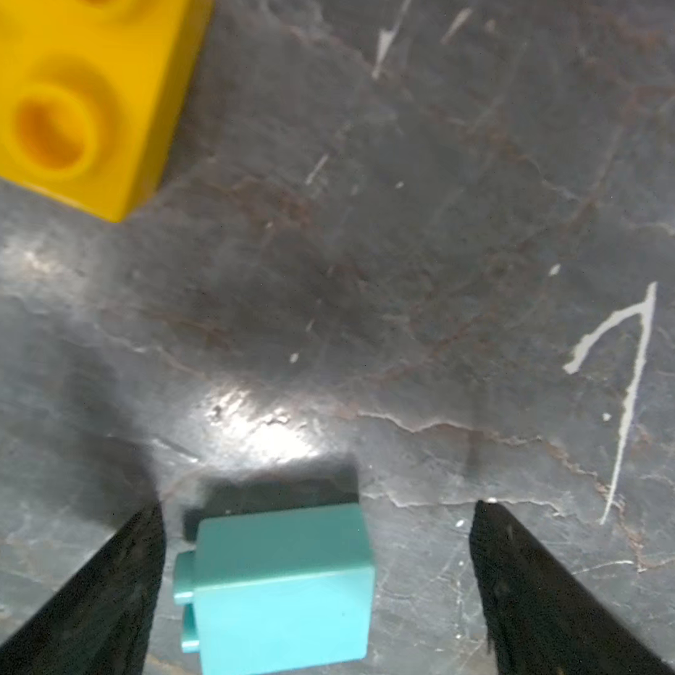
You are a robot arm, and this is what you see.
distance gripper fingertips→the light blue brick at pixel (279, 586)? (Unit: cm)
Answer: 1.4
